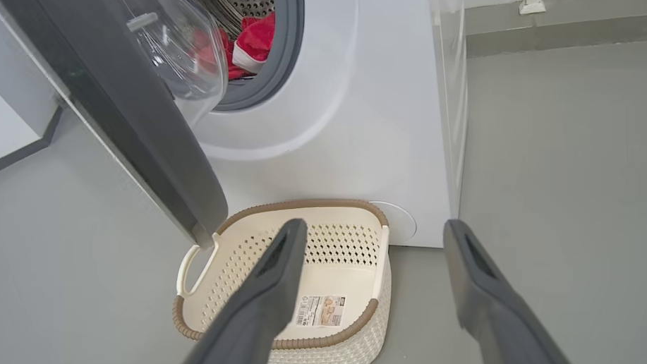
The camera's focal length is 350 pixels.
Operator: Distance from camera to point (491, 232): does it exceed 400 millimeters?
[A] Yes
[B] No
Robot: A
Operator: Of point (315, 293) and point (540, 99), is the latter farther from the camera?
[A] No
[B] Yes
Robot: B
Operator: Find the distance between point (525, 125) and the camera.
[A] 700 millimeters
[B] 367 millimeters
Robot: A
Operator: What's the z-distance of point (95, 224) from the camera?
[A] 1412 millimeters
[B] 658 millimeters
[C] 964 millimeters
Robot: C
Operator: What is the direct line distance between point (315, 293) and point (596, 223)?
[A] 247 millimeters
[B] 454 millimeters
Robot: B
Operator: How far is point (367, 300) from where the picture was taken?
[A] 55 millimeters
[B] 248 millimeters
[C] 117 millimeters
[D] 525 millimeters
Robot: D
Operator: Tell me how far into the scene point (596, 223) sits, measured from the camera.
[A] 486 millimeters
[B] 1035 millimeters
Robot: A
